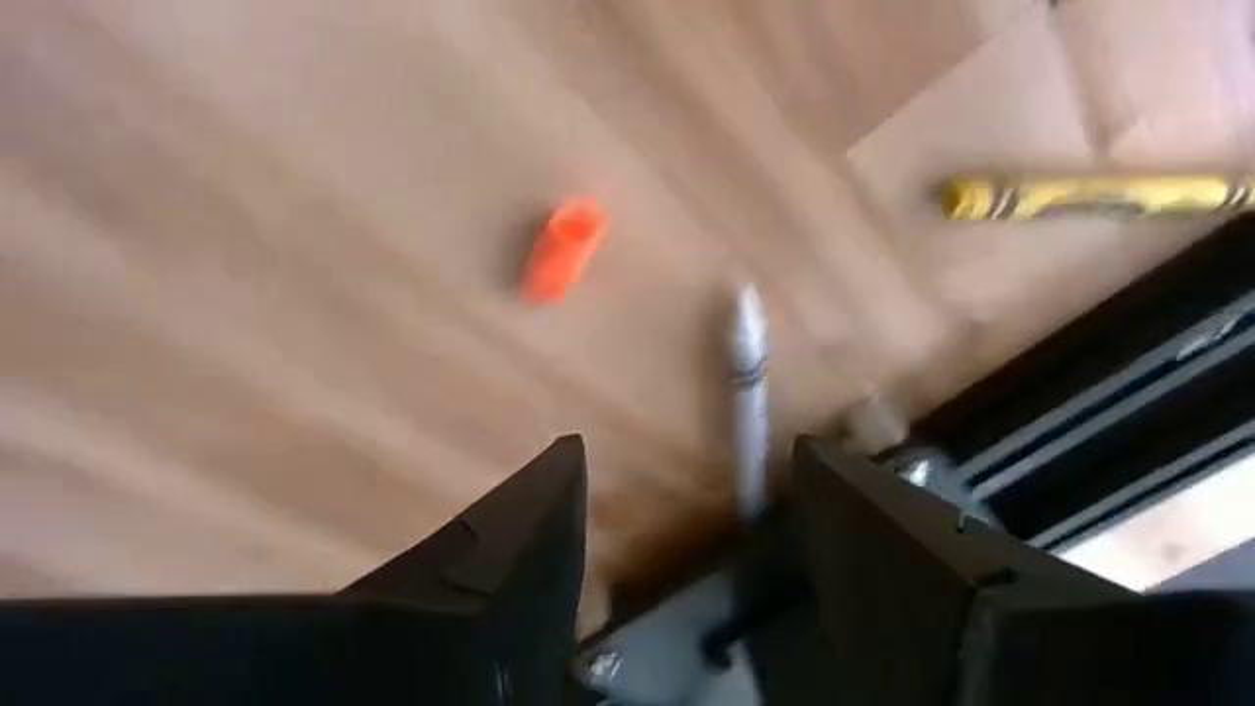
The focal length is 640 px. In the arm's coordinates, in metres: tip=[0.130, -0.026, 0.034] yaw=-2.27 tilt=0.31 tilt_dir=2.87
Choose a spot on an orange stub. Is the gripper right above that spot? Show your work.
Orange stub: at (563, 250)
Where the gripper would land: (657, 301)
Gap right in the picture ≈ -0.021 m
Gap up in the picture ≈ 0.017 m
Picture right, in the arm's axes = (cos(yaw), sin(yaw)) = (cos(-2.27), sin(-2.27)) = (-0.644, -0.765)
Picture up, in the arm's axes = (-sin(yaw), cos(yaw)) = (0.765, -0.644)
Move = gap right × picture right + gap up × picture up = -0.021 × (-0.644, -0.765) + 0.017 × (0.765, -0.644) = (0.027, 0.005) m
Target = tip + move = (0.130, -0.026) + (0.027, 0.005) = (0.157, -0.021) m
Distance to move = √(0.027² + 0.005²) = 0.027 m
Lined up (within 0.02 m)? 0.027 ≥ 0.02, so no
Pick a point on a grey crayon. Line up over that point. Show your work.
Grey crayon: at (746, 395)
Where the gripper would land: (657, 301)
Gap right in the picture ≈ 0.024 m
Gap up in the picture ≈ -0.029 m
Picture right, in the arm's axes = (cos(yaw), sin(yaw)) = (cos(-2.27), sin(-2.27)) = (-0.644, -0.765)
Picture up, in the arm's axes = (-sin(yaw), cos(yaw)) = (0.765, -0.644)
Move = gap right × picture right + gap up × picture up = 0.024 × (-0.644, -0.765) + (-0.029) × (0.765, -0.644) = (-0.038, 0.000) m
Target = tip + move = (0.130, -0.026) + (-0.038, 0.000) = (0.092, -0.026) m
Distance to move = √((-0.038)² + 0.000²) = 0.038 m
Lined up already (within 0.02 m)? 0.038 ≥ 0.02, so no
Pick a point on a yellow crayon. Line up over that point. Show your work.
Yellow crayon: at (1093, 195)
Where the gripper would land: (657, 301)
Gap right in the picture ≈ 0.103 m
Gap up in the picture ≈ 0.022 m
Picture right, in the arm's axes = (cos(yaw), sin(yaw)) = (cos(-2.27), sin(-2.27)) = (-0.644, -0.765)
Picture up, in the arm's axes = (-sin(yaw), cos(yaw)) = (0.765, -0.644)
Move = gap right × picture right + gap up × picture up = 0.103 × (-0.644, -0.765) + 0.022 × (0.765, -0.644) = (-0.050, -0.093) m
Target = tip + move = (0.130, -0.026) + (-0.050, -0.093) = (0.080, -0.119) m
Distance to move = √((-0.050)² + (-0.093)²) = 0.106 m
Lined up already (within 0.02 m)? 0.106 ≥ 0.02, so no
